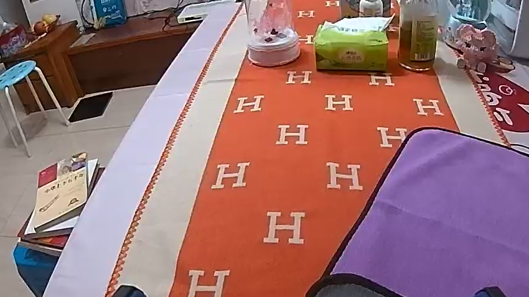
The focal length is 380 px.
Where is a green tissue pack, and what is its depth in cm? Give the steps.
Position in the image: (350, 45)
Endpoints: (313, 44), (388, 44)
Size in the image = 388 - 313 = 75 px
Actual size ~ 13.6 cm
Distance = focal length * actual size / size in the image = 380 * 13.6 / 75 = 68.9 cm
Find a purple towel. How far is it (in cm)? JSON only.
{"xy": [460, 216], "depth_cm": 43.0}
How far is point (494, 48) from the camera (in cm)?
67.5
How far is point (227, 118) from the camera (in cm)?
61.2
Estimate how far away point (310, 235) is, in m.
0.433
